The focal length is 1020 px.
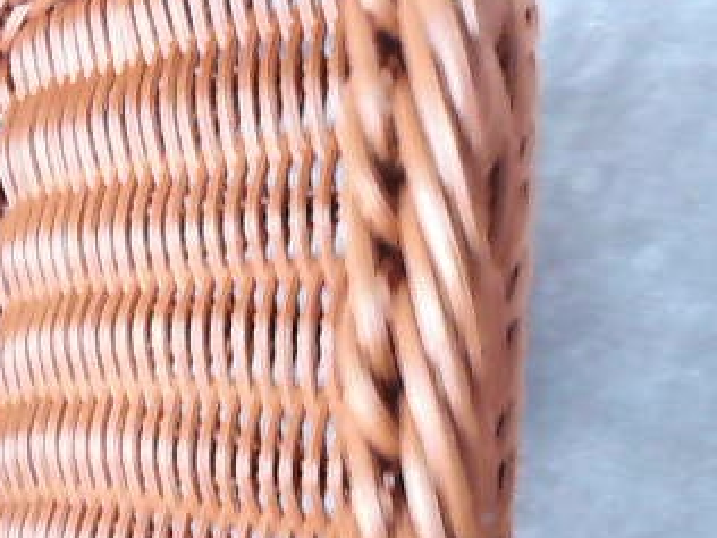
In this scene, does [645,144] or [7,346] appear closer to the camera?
[7,346]

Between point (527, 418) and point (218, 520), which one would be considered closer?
point (218, 520)

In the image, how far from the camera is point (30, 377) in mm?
250

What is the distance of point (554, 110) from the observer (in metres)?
0.380

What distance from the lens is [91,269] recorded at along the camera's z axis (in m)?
0.239

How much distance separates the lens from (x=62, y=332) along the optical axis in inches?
9.55

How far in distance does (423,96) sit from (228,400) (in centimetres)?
11.6

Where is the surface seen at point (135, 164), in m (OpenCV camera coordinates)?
(-0.050, -0.023, 0.235)

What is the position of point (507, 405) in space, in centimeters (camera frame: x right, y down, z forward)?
(1.8, 1.6, 11.9)

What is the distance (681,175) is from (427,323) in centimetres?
26.2

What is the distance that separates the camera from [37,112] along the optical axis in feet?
0.855

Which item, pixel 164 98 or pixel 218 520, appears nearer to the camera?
pixel 218 520

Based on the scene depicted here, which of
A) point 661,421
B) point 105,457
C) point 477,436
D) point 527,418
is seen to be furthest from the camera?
point 527,418

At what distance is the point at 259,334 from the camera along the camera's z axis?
20.4 centimetres

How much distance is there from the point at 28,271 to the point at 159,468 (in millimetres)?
68

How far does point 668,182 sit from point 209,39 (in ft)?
0.590

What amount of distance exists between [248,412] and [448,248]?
109mm

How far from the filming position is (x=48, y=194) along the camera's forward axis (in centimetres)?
25.5

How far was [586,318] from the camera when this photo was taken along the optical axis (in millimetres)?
338

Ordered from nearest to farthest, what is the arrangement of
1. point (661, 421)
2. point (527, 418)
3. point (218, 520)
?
point (218, 520), point (661, 421), point (527, 418)

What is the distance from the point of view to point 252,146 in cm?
21.4

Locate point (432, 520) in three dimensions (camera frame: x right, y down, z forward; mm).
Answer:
(7, 25, 100)
